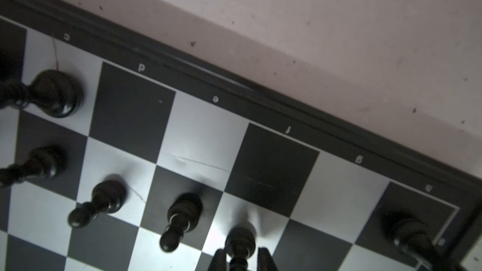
[request] If crop_x is updated from the black rook's center x to the black pawn's center x, does the crop move toward the left or right?
[reply] left
[request] If image x increased to the left instead, would the x of the black pawn minus the x of the black rook be negative or positive?
[reply] positive
